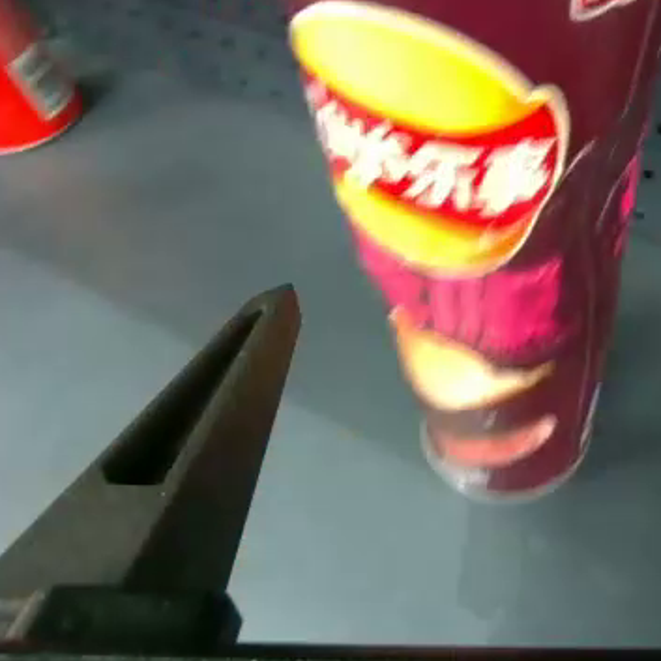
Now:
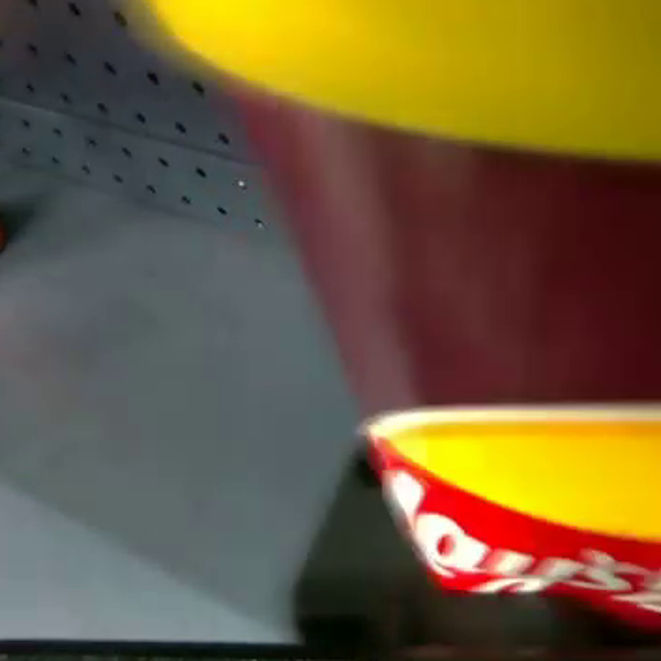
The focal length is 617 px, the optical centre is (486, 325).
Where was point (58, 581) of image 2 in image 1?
[132, 363]
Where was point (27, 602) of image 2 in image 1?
[107, 375]
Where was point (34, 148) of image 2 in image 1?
[111, 31]
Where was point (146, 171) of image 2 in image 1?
[212, 52]
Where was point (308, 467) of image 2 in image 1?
[336, 299]
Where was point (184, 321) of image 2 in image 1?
[237, 183]
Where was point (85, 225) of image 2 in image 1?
[152, 102]
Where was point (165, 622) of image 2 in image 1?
hidden
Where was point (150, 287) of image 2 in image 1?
[209, 155]
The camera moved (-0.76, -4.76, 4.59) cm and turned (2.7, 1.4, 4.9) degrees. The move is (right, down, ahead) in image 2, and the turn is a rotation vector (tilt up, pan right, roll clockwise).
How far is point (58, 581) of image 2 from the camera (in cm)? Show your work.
Match in image 1: (132, 363)
Lens distortion: small
Corrected for the turn = (132, 363) rotated by (-2.7, -1.4, -4.9) degrees = (116, 424)
Parallax in y = 424 - 581 = -157 px
Pixels from centre = 424 - 325 = 99 px
Depth = (focal length * move down - pixels from centre * move ahead) / parallax = (617 * (-4.76) - 99 * 4.59) / (-157) = (-2936.92 - 454.41) / (-157) = -3391.33 / (-157) = 21.6 cm
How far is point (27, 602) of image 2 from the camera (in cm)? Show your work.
Match in image 1: (107, 375)
Lens distortion: small
Corrected for the turn = (107, 375) rotated by (-2.7, -1.4, -4.9) degrees = (91, 439)
Parallax in y = 439 - 602 = -163 px
Pixels from centre = 439 - 325 = 114 px
Depth = (focal length * move down - pixels from centre * move ahead) / parallax = (617 * (-4.76) - 114 * 4.59) / (-163) = (-2936.92 - 523.26) / (-163) = -3460.18 / (-163) = 21.2 cm
